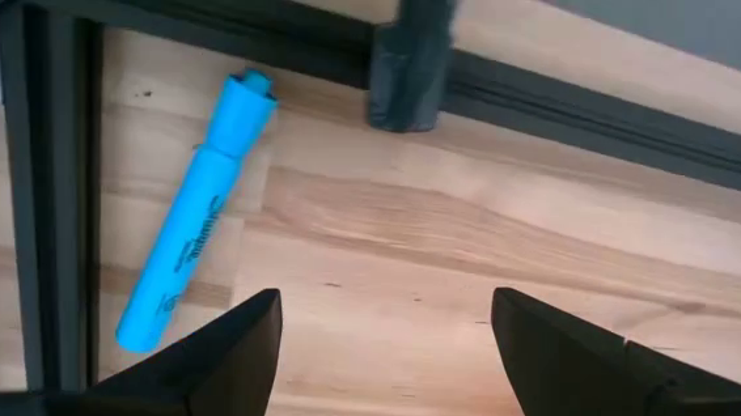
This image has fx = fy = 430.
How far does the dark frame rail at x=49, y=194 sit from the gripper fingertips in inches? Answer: 4.9 inches
